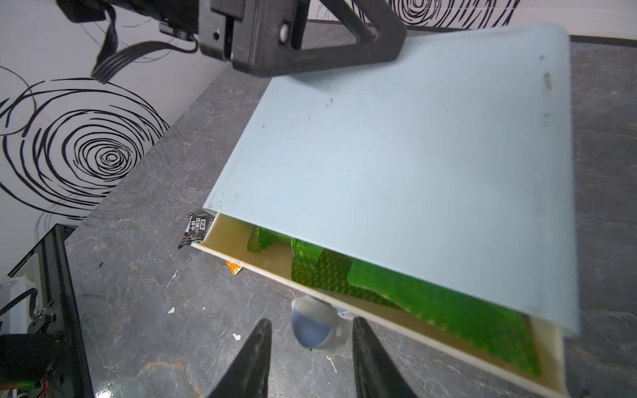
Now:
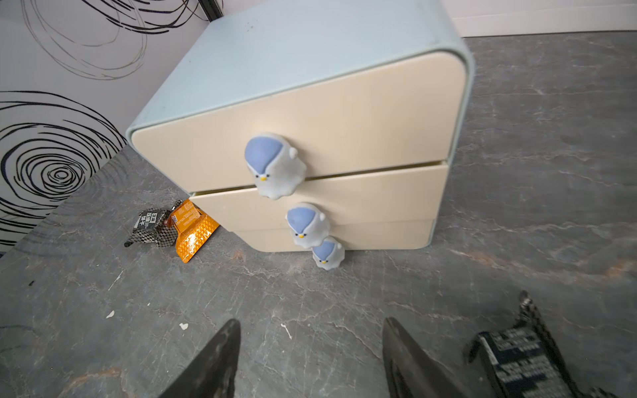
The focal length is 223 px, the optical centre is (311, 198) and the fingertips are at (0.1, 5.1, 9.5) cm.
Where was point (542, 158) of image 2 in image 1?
[631, 228]
